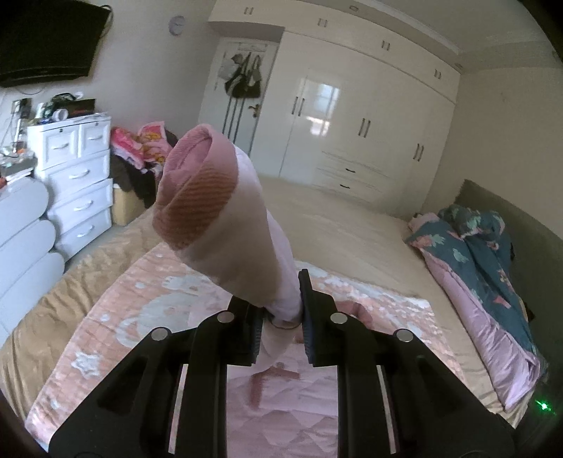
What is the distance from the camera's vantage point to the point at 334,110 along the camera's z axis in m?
2.15

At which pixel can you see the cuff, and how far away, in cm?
(193, 201), 5.3 cm

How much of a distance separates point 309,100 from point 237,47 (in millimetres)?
1454

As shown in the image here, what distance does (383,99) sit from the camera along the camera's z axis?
2.01 metres

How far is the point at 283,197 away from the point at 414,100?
85.87 inches

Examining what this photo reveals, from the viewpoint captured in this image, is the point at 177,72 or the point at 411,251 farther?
the point at 177,72

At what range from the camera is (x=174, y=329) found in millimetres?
379

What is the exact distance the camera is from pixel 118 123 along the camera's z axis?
1281 mm

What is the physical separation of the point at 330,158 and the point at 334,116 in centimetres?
49.9

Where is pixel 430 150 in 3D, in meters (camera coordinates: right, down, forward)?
(1.905, -0.949, 2.179)

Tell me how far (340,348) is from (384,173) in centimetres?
272.0

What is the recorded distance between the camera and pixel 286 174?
252.8 centimetres

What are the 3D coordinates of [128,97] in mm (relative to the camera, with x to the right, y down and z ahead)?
(-1295, -1078, 1253)

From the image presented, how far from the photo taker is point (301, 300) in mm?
90

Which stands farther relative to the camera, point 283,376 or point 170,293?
point 170,293

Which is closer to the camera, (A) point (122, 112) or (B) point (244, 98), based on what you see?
(A) point (122, 112)

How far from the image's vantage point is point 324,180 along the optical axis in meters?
2.52

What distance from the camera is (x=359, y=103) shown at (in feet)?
6.80
